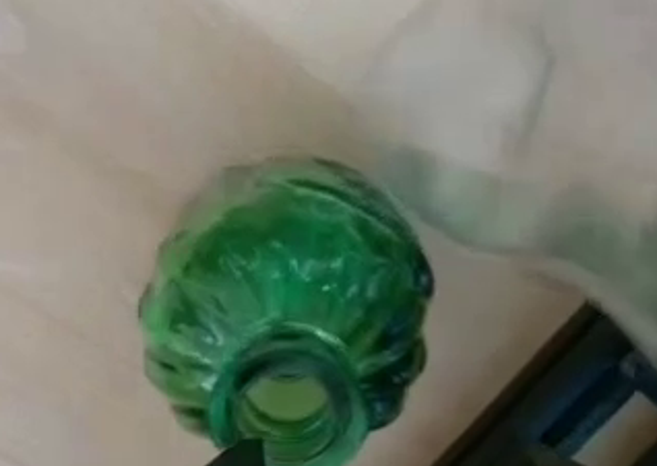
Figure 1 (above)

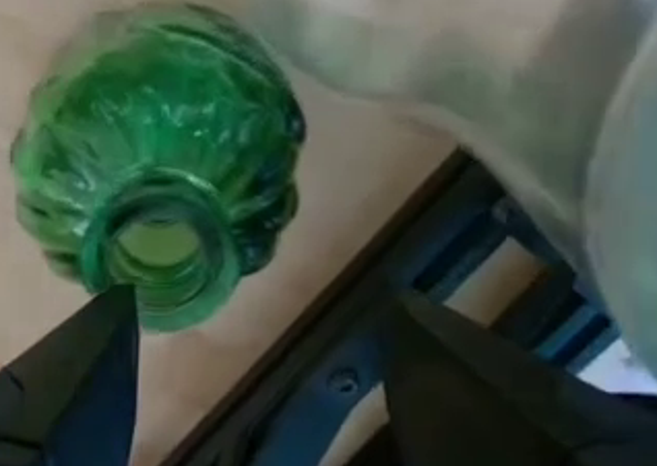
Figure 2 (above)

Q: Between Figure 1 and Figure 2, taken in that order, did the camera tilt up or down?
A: down
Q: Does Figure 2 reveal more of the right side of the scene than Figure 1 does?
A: yes
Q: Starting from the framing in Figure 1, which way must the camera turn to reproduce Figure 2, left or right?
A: right
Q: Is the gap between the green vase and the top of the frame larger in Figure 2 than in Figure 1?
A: no
